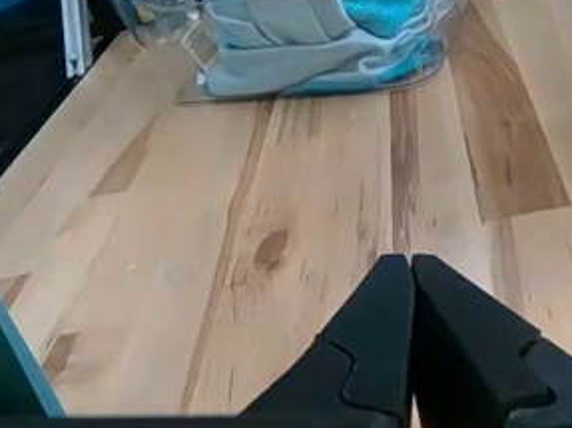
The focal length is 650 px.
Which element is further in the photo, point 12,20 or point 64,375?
point 12,20

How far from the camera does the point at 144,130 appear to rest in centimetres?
51.6

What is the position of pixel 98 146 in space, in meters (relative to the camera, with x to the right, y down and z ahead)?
(-0.145, -0.054, 0.520)

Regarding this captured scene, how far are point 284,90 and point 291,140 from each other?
0.064 m

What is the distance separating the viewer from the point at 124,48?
0.698 meters

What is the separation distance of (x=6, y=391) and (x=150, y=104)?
429 mm

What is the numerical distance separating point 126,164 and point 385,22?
21.1cm

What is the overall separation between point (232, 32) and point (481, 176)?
8.57 inches

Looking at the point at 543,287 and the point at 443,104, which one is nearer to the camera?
the point at 543,287

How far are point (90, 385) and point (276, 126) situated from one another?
21.5cm

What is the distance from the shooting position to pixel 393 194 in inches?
13.71

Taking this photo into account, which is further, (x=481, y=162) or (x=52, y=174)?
(x=52, y=174)

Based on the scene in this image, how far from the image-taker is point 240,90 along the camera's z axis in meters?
0.492

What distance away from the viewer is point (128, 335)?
331mm

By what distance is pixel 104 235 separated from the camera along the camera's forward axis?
41.2cm

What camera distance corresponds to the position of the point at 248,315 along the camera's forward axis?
1.027 feet

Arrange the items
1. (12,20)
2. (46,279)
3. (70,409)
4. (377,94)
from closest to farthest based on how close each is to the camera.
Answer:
(70,409) < (46,279) < (377,94) < (12,20)

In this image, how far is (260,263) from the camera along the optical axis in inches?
13.42

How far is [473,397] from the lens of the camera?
0.221 feet

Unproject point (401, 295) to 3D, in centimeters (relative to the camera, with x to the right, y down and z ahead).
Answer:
(1.5, 1.1, 8.5)

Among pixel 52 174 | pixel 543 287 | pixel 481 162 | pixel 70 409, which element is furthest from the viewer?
pixel 52 174

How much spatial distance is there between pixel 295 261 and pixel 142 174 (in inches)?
6.78

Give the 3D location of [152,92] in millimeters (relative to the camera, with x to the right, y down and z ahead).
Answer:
(-115, -107, 571)
